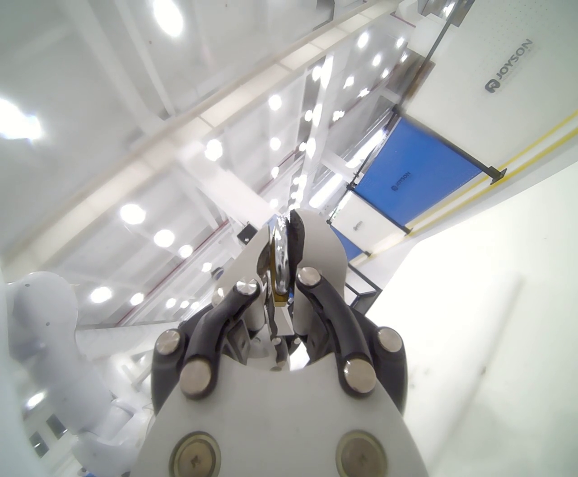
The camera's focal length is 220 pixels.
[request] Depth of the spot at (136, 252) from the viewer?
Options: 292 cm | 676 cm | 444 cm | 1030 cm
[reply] 444 cm
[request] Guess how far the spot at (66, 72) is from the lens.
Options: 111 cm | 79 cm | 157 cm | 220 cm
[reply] 220 cm
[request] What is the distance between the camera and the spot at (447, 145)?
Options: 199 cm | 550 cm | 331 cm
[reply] 199 cm
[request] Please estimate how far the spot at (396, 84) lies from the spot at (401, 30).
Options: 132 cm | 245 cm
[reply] 132 cm
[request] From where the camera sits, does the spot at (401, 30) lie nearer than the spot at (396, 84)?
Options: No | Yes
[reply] Yes
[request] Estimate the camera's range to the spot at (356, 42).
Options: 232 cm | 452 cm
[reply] 452 cm
